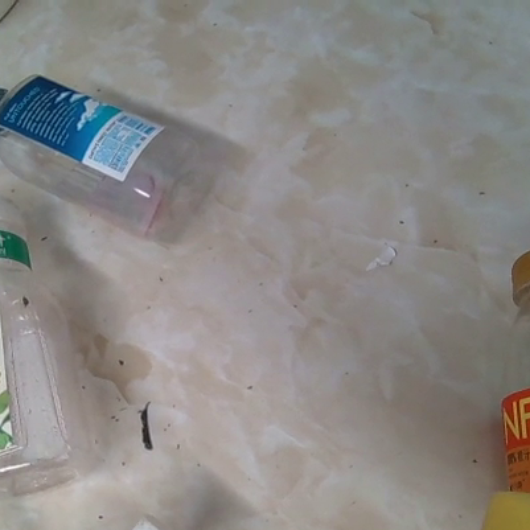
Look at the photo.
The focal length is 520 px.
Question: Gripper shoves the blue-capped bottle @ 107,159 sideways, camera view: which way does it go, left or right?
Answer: left

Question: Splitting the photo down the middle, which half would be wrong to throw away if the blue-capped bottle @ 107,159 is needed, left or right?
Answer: left

